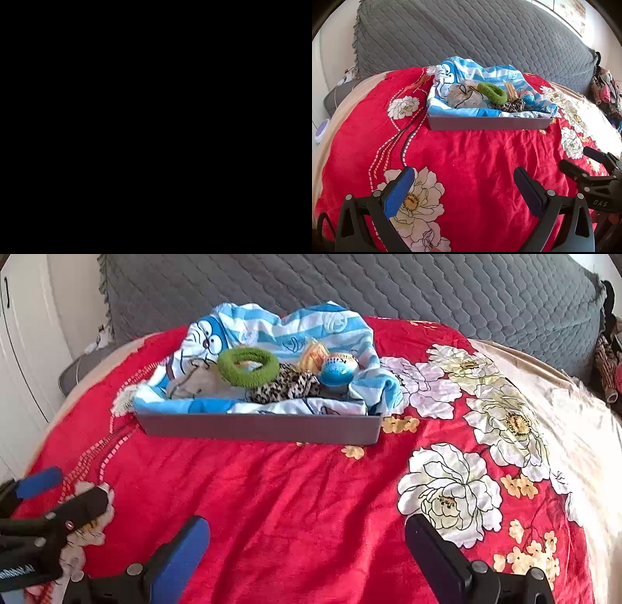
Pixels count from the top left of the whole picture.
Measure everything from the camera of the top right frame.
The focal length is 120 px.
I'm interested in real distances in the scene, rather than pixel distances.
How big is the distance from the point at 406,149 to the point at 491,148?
6.39 inches

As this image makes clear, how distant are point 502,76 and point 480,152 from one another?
28.0 cm

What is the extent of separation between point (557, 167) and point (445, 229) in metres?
0.256

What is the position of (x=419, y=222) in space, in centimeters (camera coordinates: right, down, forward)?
(-6.4, 12.8, 12.5)

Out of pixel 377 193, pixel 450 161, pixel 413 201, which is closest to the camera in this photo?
pixel 377 193

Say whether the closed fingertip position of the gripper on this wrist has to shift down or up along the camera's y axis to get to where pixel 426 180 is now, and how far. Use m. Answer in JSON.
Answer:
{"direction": "down", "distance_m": 0.041}

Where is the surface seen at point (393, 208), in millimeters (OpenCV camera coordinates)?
(-52, 55, 61)

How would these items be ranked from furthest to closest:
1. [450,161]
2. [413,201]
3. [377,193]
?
1. [450,161]
2. [413,201]
3. [377,193]

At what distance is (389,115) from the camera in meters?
0.237

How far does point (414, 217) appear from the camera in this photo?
5.03 inches

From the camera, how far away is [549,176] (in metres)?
0.189

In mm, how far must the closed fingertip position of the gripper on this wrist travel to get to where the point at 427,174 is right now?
84

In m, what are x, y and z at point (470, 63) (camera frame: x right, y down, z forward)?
(0.020, -0.230, 0.345)

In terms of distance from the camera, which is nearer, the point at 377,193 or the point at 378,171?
the point at 377,193

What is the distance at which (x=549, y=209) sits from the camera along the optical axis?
0.163ft

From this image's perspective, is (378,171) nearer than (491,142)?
Yes

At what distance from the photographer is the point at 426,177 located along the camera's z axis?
0.175 m

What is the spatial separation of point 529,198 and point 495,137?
180mm

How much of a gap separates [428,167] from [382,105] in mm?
214

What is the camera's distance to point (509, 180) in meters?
0.186

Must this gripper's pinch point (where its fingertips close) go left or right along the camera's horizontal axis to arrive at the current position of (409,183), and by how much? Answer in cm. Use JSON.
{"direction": "left", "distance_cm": 5.0}

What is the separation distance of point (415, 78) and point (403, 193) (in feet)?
1.209

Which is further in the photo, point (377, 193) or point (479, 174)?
point (479, 174)

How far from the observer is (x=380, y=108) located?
0.244 metres

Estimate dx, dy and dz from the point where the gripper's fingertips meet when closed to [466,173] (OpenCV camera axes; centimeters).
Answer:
(0.3, 3.3, 5.9)

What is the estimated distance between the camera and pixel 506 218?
0.140m

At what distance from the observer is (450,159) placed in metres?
0.203
